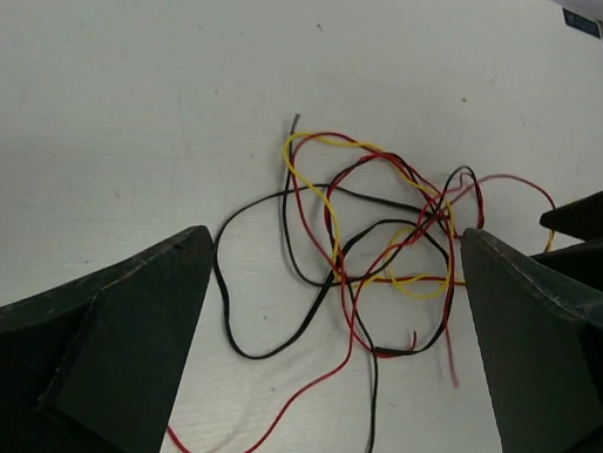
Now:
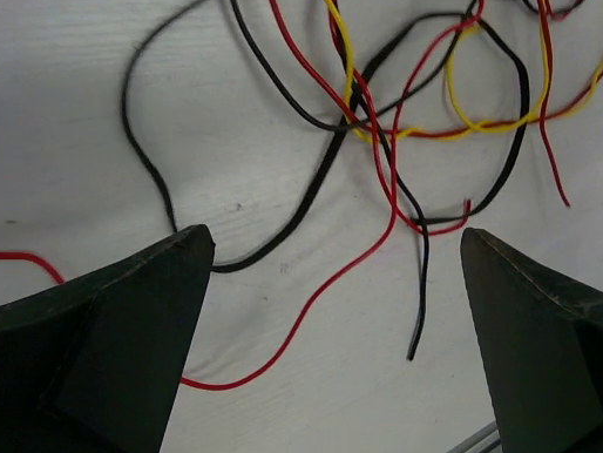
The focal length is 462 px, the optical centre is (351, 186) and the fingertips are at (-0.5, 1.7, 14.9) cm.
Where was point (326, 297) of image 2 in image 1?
[309, 395]
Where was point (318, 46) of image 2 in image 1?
[318, 229]
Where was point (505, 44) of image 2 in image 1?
[433, 241]
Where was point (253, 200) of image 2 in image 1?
[273, 315]
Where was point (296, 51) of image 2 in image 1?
[306, 227]
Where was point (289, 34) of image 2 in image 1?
[304, 217]
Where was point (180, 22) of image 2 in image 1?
[250, 209]
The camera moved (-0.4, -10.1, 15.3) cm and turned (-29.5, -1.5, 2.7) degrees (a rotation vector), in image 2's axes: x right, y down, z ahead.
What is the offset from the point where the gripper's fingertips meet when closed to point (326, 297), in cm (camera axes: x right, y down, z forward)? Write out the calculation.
In image 1: (309, 395)
Lens distortion: small
With the camera's turn undone = (309, 395) rotated by (29.5, 1.5, -2.7) degrees = (328, 146)
Shift in y = 146 - 297 = -151 px
Pixels from centre = 146 - 186 = -40 px
Depth = (focal length * move down - pixels from centre * move ahead) / shift = (462 * (-10.1) - (-40) * 15.3) / (-151) = (-4666.2 - (-612)) / (-151) = -4054.2 / (-151) = 26.8 cm
Right of the camera = (x - centre x) * depth / focal length = (326 - 351) * 26.8 / 462 = -1.5 cm
Down from the camera = (y - centre y) * depth / focal length = (297 - 186) * 26.8 / 462 = 6.4 cm
From the fingertips = (right, down, depth) - fingertips = (-1.5, 6.4, 26.8) - (-0.5, 1.7, 14.9) = (-1.0, 4.7, 11.9) cm
Between the fingers? no
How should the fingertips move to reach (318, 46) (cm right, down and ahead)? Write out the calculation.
In image 1: (318, 229)
Lens distortion: small
With the camera's turn undone = (318, 229) rotated by (29.5, 1.5, -2.7) degrees = (324, -20)
Shift in y = -20 - 46 = -66 px
Pixels from centre = -20 - 186 = -206 px
Depth = (focal length * move down - pixels from centre * move ahead) / shift = (462 * (-10.1) - (-206) * 15.3) / (-66) = (-4666.2 - (-3151.8)) / (-66) = -1514.4 / (-66) = 22.9 cm
Right of the camera = (x - centre x) * depth / focal length = (318 - 351) * 22.9 / 462 = -1.6 cm
Down from the camera = (y - centre y) * depth / focal length = (46 - 186) * 22.9 / 462 = -6.9 cm
From the fingertips = (right, down, depth) - fingertips = (-1.6, -6.9, 22.9) - (-0.5, 1.7, 14.9) = (-1.1, -8.6, 8.0) cm
Between the fingers? no
